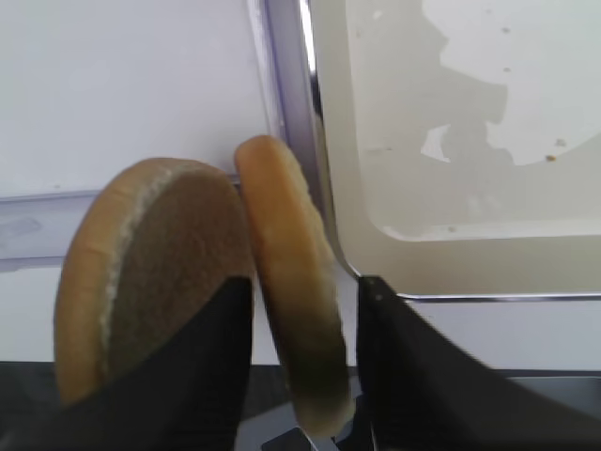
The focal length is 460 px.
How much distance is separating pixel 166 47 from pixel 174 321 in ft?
0.309

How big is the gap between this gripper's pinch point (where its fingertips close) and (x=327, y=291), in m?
0.021

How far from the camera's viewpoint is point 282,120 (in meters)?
0.168

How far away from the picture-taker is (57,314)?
104 mm

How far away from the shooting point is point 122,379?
72mm

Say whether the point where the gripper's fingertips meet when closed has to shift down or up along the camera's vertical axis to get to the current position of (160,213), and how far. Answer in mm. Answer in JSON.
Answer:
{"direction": "up", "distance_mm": 25}

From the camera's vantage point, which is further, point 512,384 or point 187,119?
point 187,119

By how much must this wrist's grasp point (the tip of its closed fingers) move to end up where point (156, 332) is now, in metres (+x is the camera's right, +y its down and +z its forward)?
(-0.039, 0.006, 0.001)

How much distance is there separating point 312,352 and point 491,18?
113 millimetres

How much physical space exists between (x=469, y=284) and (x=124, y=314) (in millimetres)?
115

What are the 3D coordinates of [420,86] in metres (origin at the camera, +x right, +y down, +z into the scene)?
(0.039, -0.039, 0.154)

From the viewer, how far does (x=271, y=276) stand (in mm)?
104

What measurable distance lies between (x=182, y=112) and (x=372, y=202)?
0.259 feet

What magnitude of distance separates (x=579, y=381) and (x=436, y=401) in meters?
0.182

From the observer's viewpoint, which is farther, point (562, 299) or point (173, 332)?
point (562, 299)

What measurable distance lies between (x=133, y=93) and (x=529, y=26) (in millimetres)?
135

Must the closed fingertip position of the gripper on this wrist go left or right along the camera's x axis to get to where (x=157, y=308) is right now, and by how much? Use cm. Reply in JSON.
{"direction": "left", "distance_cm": 3.9}

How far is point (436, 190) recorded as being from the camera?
17.0 centimetres

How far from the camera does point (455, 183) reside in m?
0.168

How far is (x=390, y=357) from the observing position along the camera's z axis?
0.283 feet

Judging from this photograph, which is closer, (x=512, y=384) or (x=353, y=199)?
(x=512, y=384)

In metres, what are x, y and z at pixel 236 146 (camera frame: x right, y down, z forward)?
(-0.025, -0.022, 0.175)

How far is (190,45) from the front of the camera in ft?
0.526

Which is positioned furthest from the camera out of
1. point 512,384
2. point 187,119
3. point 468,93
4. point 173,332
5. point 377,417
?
point 187,119

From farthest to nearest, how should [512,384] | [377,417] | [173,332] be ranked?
[173,332], [377,417], [512,384]

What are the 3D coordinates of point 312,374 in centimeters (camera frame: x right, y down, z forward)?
(0.2, 3.8, 10.4)

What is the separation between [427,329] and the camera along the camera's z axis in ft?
0.291
